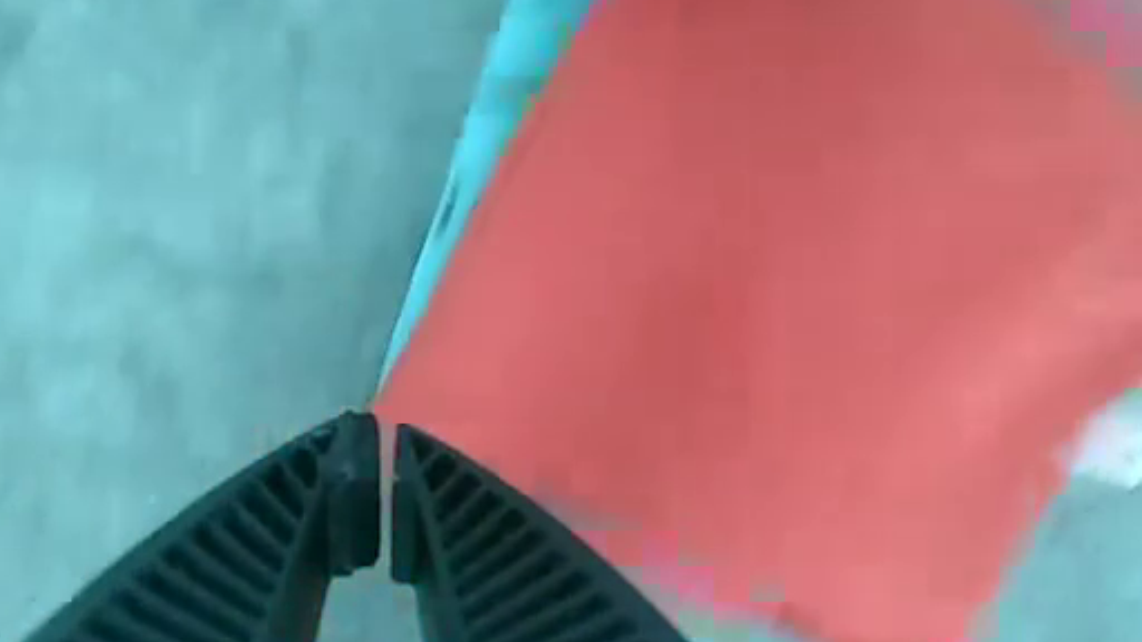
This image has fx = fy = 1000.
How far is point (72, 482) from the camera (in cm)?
25.8
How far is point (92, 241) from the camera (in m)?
0.246
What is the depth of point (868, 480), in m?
0.238
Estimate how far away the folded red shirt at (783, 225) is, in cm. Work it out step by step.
Physical size ≈ 15.6 cm
Opposite edges: (549, 84), (1093, 413)
Apparent size = sqrt((1093 - 549)^2 + (413 - 84)^2) = 636 px
Distance from the camera = focal length * physical size / apparent size = 1000 * 15.6 / 636 = 24.5 cm
